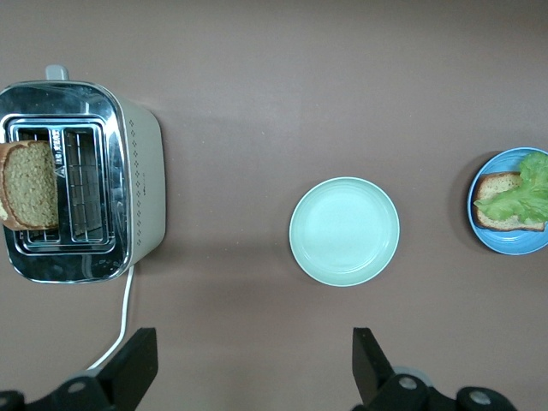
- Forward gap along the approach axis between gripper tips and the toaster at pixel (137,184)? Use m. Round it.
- Only counting the approach direction, the toaster at pixel (137,184) is forward of the fingertip plane by 0.28 m.
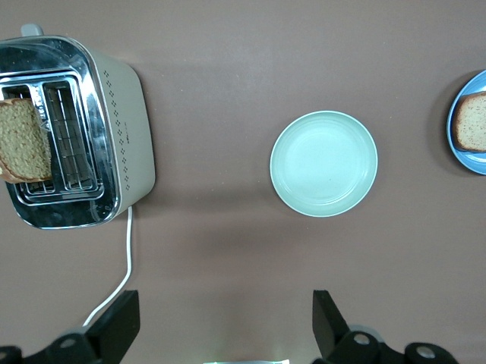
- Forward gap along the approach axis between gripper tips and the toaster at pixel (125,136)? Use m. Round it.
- Only counting the approach direction, the toaster at pixel (125,136) is forward of the fingertip plane by 0.28 m.
